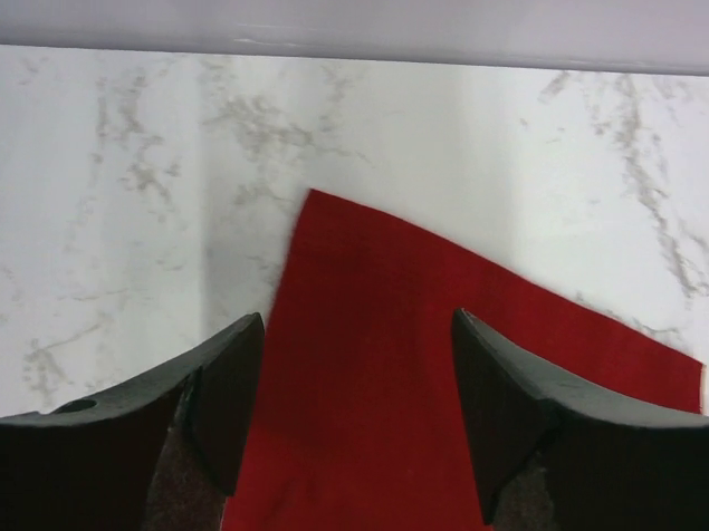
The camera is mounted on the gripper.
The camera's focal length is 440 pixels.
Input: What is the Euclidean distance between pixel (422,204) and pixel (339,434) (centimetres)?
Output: Looks like 9.5cm.
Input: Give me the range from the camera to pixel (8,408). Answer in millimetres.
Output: Somewhere near 153mm.
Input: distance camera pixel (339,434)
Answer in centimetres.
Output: The depth is 16.7cm.
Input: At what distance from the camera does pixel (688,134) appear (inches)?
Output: Roughly 7.6in from the viewpoint.
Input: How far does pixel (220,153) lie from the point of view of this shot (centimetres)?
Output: Close to 16.5cm.
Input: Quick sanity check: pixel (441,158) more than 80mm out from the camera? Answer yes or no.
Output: yes
